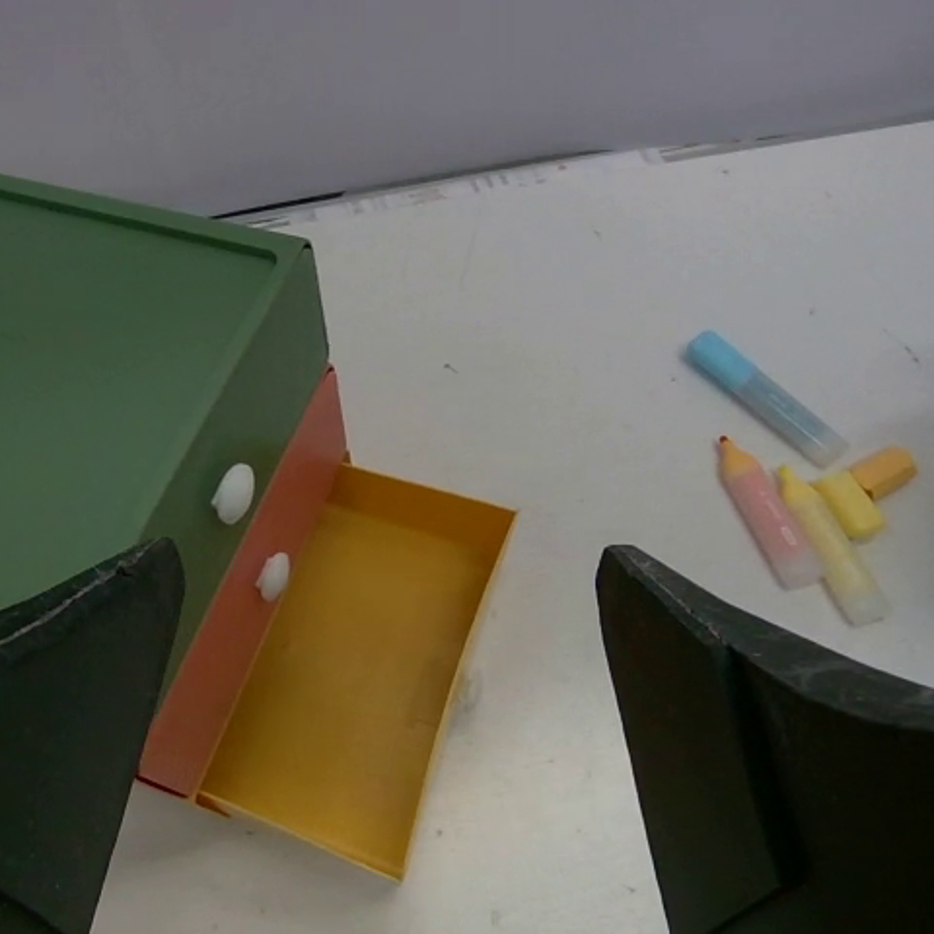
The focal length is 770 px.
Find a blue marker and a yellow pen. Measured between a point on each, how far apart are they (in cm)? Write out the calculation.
Blue marker: pixel (761, 394), depth ≈ 49.0 cm
Yellow pen: pixel (831, 549), depth ≈ 43.4 cm
Gap in the image plane ≈ 9.6 cm
Depth gap = 49.0 − 43.4 = 5.6 cm
Straight-line distance = √(gap in the image plane² + depth gap²) = √(9.6² + 5.6²) = 11.1 cm
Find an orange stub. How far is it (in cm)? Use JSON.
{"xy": [872, 479], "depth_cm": 45.3}
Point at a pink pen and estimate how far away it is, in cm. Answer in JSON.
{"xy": [761, 512], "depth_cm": 44.9}
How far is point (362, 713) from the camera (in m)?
0.408
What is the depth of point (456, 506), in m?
0.419
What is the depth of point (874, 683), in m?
0.079
